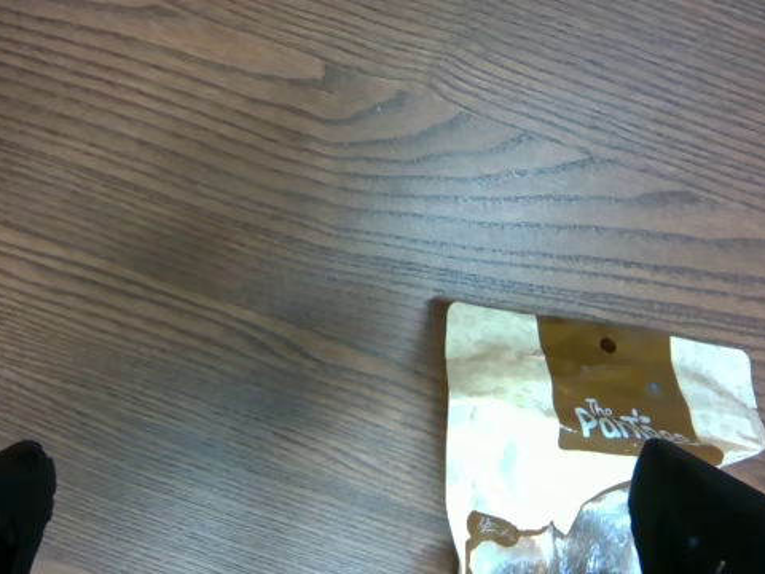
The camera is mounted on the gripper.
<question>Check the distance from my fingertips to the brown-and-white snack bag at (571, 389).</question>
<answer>7.4 in</answer>
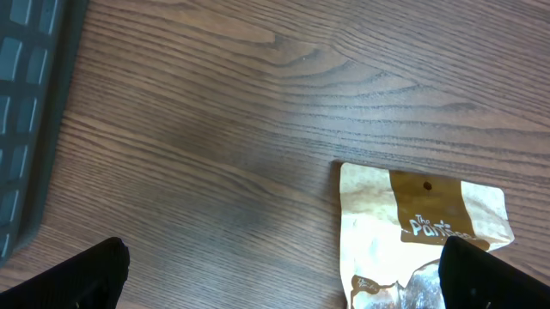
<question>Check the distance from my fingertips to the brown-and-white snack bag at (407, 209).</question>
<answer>7.3 in</answer>
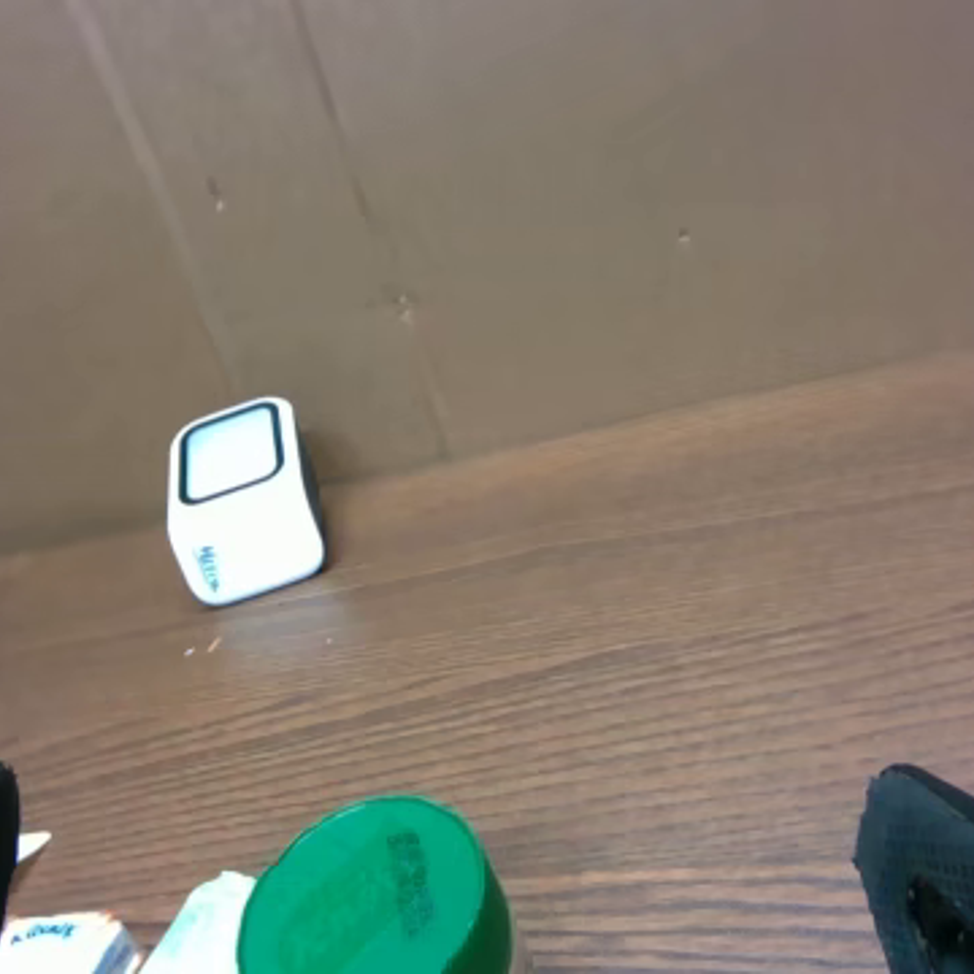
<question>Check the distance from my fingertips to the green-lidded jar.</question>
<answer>5.6 in</answer>
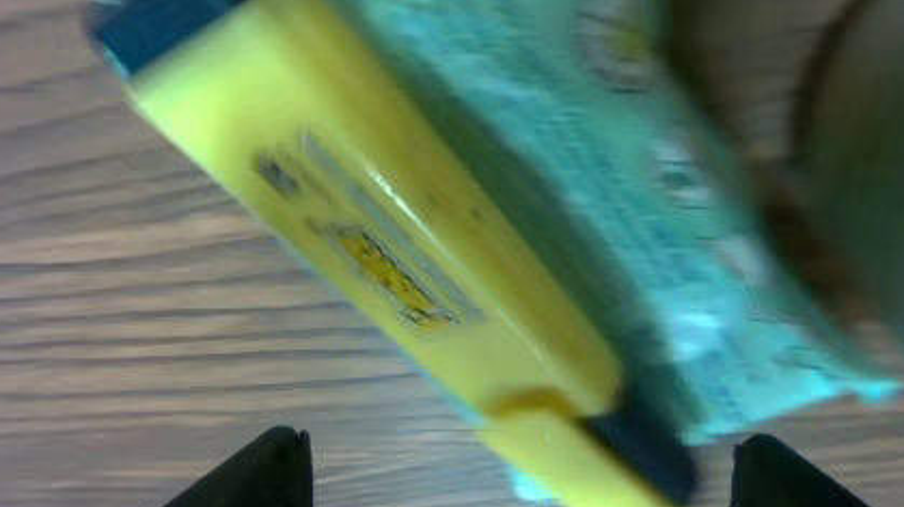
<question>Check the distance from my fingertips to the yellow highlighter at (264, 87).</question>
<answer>2.4 in</answer>
